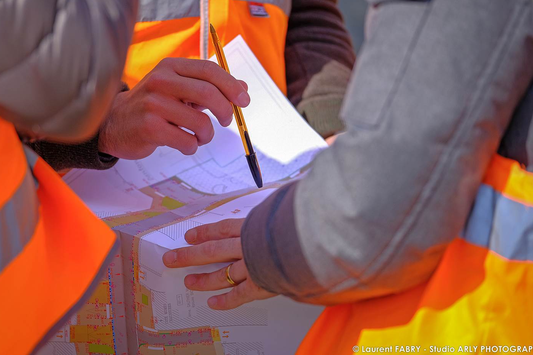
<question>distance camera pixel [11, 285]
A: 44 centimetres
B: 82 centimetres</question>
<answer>A</answer>
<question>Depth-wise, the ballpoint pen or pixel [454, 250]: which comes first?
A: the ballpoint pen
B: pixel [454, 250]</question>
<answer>B</answer>
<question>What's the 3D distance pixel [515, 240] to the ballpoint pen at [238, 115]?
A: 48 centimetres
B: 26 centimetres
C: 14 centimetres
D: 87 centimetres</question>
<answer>B</answer>
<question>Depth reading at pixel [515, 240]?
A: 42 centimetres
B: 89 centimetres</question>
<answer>A</answer>
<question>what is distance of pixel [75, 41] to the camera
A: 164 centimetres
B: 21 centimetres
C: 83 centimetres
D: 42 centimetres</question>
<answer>D</answer>
